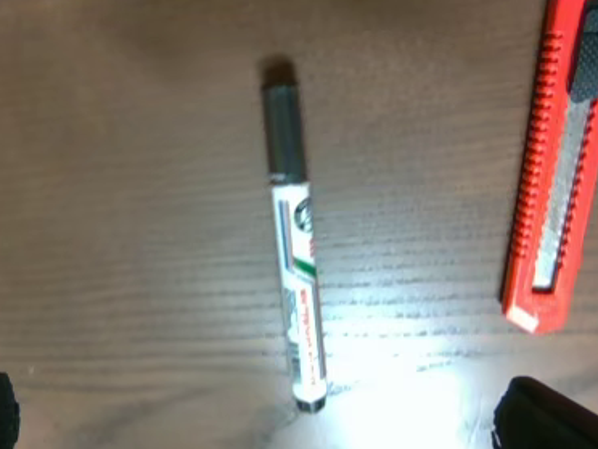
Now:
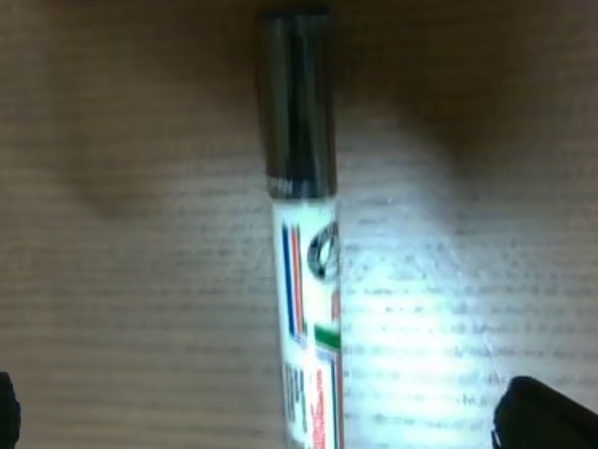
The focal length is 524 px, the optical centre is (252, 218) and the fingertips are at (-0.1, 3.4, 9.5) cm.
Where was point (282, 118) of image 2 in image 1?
[276, 140]
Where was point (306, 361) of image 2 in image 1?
[296, 284]
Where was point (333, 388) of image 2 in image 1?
[313, 301]
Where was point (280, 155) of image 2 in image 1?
[276, 160]
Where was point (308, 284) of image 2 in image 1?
[295, 234]
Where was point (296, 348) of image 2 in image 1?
[290, 276]
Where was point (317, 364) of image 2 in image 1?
[303, 285]
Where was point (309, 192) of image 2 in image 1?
[293, 179]
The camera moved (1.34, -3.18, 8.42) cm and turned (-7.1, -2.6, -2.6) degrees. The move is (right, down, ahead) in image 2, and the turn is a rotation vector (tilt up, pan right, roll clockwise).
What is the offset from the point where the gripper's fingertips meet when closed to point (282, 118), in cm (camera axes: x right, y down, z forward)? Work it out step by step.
Match in image 1: (276, 140)
Lens distortion: small
Corrected for the turn = (276, 140) rotated by (7.1, 2.6, 2.6) degrees = (306, 73)
Disparity in y = 73 − 118 = -45 px
Pixels from centre = 73 − 218 = -145 px
Depth = (focal length × move down − pixels from centre × move ahead) / disparity = (524 × (-3.18) − (-145) × 8.42) / (-45) = (-1666.32 − (-1220.9)) / (-45) = -445.42 / (-45) = 9.9 cm
Right of the camera = (x − centre x) × depth / focal length = (282 − 252) × 9.9 / 524 = 0.6 cm
Down from the camera = (y − centre y) × depth / focal length = (118 − 218) × 9.9 / 524 = -1.9 cm
Offset = (right, down, depth) − fingertips = (0.6, -1.9, 9.9) − (-0.1, 3.4, 9.5) = (0.7, -5.3, 0.4) cm
Between the fingers? no
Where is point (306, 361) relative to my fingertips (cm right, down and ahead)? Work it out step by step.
Match in image 1: (296, 284)
Lens distortion: small
Corrected for the turn = (296, 284) rotated by (7.1, 2.6, 2.6) degrees = (318, 221)
Disparity in y = 221 − 361 = -140 px
Pixels from centre = 221 − 218 = 3 px
Depth = (focal length × move down − pixels from centre × move ahead) / disparity = (524 × (-3.18) − 3 × 8.42) / (-140) = (-1666.32 − 25.26) / (-140) = -1691.58 / (-140) = 12.1 cm
Right of the camera = (x − centre x) × depth / focal length = (306 − 252) × 12.1 / 524 = 1.2 cm
Down from the camera = (y − centre y) × depth / focal length = (361 − 218) × 12.1 / 524 = 3.3 cm
Offset = (right, down, depth) − fingertips = (1.2, 3.3, 12.1) − (-0.1, 3.4, 9.5) = (1.3, -0.1, 2.6) cm
Between the fingers? no
